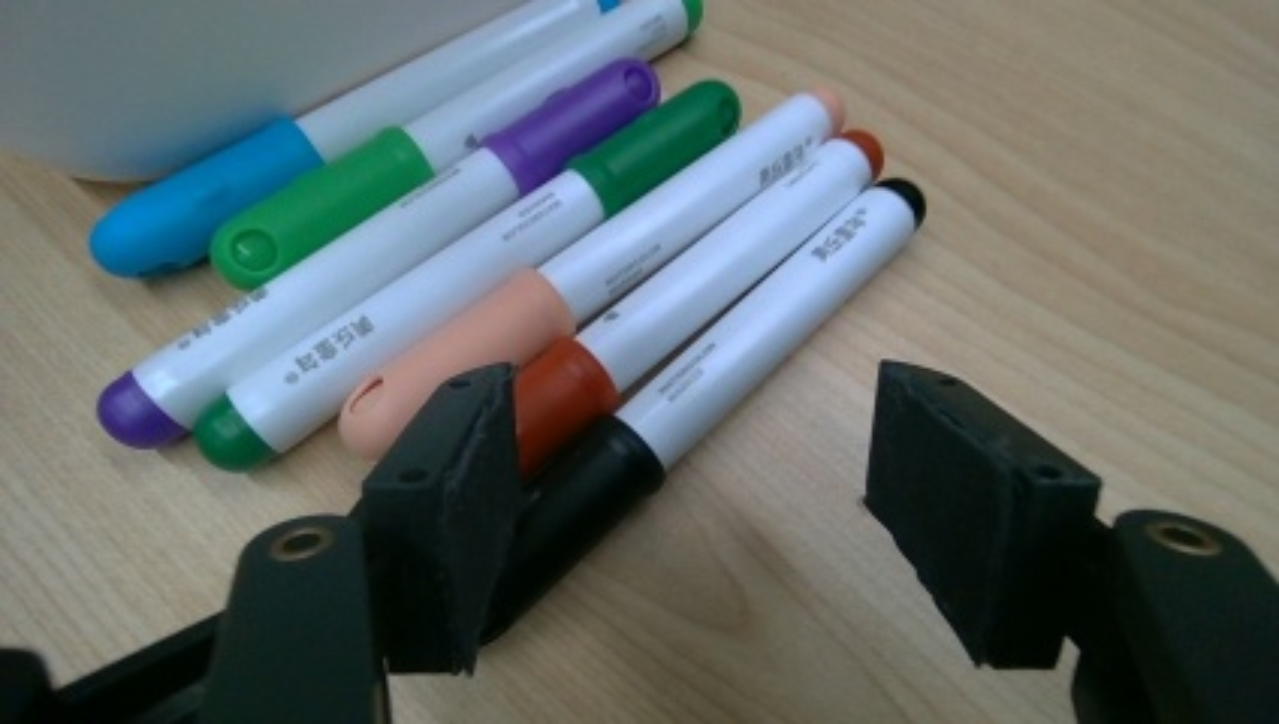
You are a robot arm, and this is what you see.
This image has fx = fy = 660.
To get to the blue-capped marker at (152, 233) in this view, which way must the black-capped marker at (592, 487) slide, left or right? Left
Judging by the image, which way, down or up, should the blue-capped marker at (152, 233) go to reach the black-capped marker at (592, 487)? Down
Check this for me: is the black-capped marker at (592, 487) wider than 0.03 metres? No
